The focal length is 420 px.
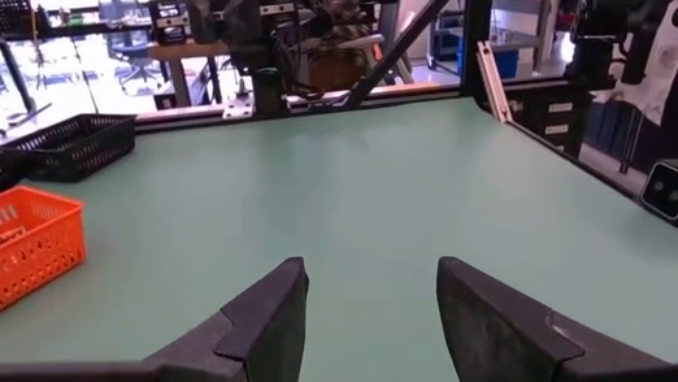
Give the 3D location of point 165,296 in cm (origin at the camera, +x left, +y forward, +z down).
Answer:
(15.0, 35.6, 9.1)

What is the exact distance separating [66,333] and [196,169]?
320 mm

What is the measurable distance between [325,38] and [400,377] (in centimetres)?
53.8

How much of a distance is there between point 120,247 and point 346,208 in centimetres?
24.5

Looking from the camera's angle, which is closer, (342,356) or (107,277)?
(342,356)

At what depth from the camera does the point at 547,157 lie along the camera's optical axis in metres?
0.563

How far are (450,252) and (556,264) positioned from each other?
0.095m

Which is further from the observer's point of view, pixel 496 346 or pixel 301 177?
pixel 301 177

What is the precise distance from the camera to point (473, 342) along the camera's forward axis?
3.28 inches

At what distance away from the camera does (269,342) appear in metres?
0.068

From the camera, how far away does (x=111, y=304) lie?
346 millimetres

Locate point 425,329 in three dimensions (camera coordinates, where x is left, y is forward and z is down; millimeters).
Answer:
(-65, 314, 105)

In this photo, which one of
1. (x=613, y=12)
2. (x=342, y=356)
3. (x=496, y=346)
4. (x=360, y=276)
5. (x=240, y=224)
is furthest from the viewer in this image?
(x=613, y=12)

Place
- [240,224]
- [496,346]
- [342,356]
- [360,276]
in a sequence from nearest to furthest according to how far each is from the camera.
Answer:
1. [496,346]
2. [342,356]
3. [360,276]
4. [240,224]

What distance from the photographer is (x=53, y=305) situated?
1.134ft

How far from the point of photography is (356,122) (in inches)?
29.25

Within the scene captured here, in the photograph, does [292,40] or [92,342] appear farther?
[292,40]

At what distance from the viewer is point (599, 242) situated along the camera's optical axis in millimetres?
405

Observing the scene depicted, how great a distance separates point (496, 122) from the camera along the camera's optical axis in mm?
685

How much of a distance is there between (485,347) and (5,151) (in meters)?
0.706

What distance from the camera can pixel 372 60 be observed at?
70.9cm

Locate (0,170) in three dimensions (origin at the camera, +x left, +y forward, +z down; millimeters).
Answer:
(487, 592, -29)

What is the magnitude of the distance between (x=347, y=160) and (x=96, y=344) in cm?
39.2
